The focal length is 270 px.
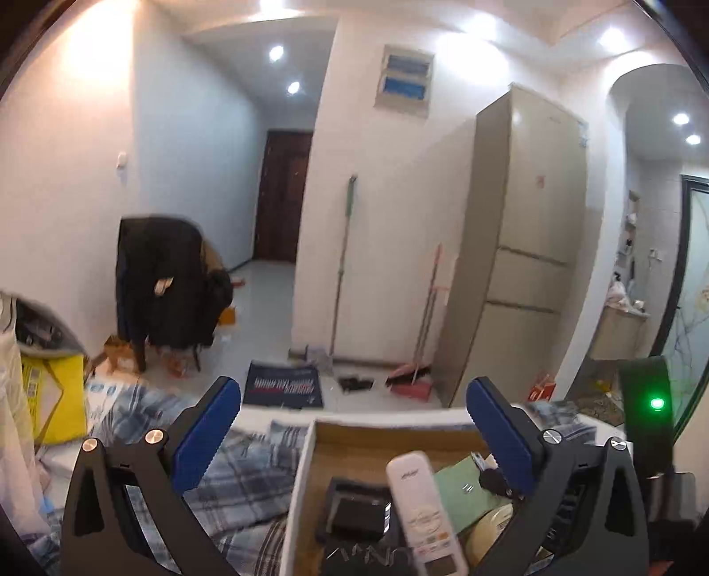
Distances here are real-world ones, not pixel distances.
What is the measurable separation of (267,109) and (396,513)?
4566 mm

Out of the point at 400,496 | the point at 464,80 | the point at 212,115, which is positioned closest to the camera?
the point at 400,496

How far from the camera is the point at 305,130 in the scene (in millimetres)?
3518

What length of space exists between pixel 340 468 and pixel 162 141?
2.348 metres

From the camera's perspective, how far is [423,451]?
27.3cm

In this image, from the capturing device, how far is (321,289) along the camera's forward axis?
160.0 cm

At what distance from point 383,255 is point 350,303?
0.341 m

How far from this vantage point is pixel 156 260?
1.016 metres

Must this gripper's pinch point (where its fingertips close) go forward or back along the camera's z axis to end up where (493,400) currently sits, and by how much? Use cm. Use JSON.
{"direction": "back", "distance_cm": 4.5}

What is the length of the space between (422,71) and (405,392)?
1.964 metres

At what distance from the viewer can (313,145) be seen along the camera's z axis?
1.356 metres

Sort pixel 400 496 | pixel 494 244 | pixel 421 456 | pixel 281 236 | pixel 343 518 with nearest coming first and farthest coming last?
pixel 343 518 → pixel 400 496 → pixel 421 456 → pixel 494 244 → pixel 281 236

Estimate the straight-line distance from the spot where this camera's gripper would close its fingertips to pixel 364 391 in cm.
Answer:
146.6

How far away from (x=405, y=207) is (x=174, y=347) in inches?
57.33

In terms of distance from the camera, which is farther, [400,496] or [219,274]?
[219,274]

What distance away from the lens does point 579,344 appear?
4.176ft

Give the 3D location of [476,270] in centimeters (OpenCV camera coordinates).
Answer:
(61.0, -14.7, 126.8)

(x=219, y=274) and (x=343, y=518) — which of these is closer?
(x=343, y=518)

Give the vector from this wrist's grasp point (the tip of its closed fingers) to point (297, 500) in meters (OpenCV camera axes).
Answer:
(-0.045, 0.122, 0.037)

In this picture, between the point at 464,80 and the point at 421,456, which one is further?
the point at 464,80

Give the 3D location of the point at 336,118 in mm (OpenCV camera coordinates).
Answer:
(-103, -1033, 1304)

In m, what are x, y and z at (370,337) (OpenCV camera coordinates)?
(0.101, 0.238, 1.695)

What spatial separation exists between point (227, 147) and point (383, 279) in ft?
8.161

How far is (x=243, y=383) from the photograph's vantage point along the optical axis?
1405 millimetres

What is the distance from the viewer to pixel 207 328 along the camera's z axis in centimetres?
123.9

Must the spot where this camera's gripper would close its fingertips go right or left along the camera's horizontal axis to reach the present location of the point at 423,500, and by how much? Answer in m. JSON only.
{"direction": "right", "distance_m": 0.060}

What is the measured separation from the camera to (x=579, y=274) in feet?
4.055
